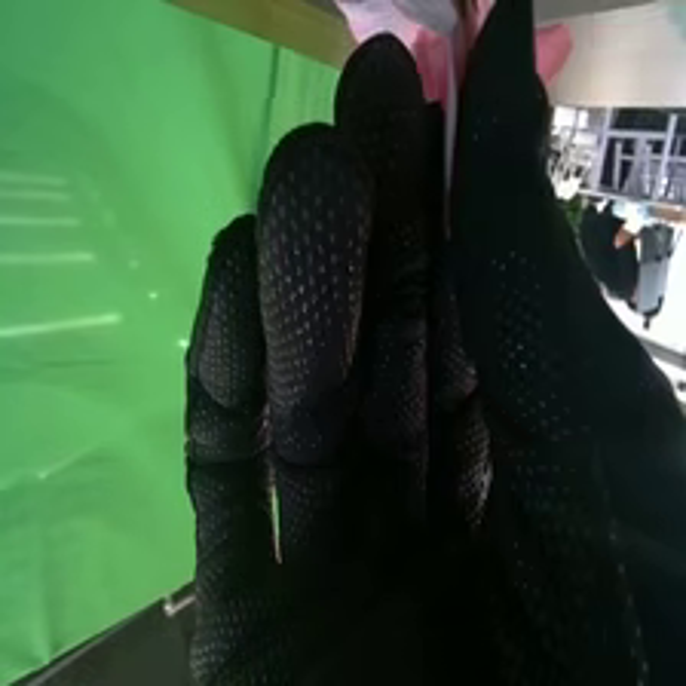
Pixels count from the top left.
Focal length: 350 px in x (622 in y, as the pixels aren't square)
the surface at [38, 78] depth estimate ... 74.4 cm
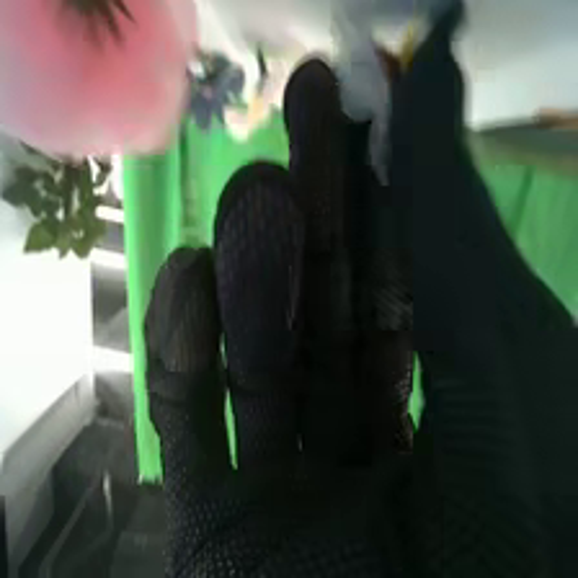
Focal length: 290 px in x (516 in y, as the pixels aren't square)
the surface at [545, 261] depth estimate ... 115.1 cm
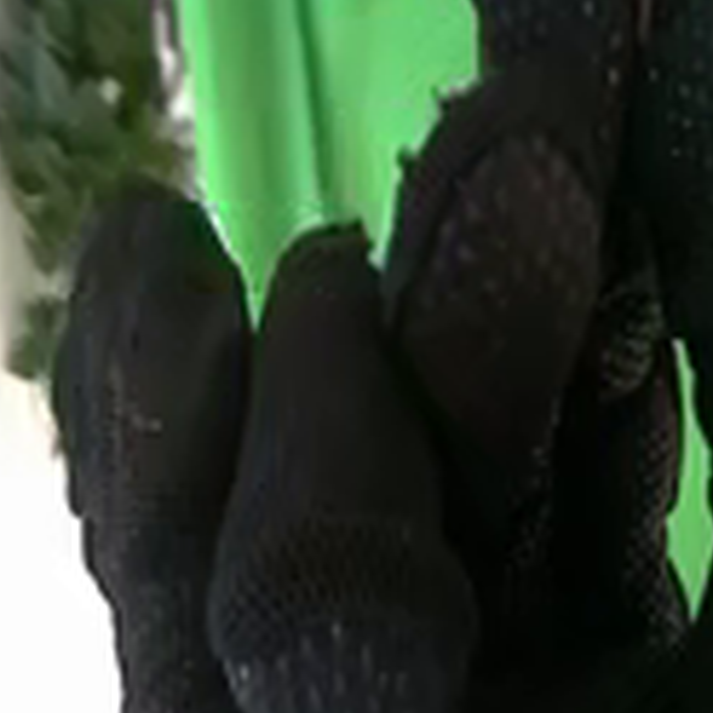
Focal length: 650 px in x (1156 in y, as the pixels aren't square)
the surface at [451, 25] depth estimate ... 112.4 cm
